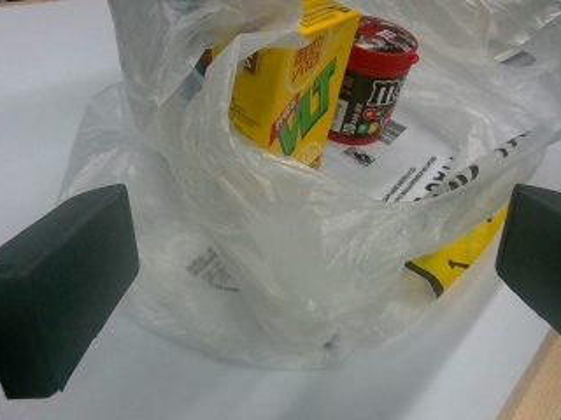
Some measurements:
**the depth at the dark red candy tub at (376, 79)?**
25cm.

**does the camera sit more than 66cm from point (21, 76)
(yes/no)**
No.

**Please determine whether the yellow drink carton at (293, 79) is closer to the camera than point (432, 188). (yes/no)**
Yes.

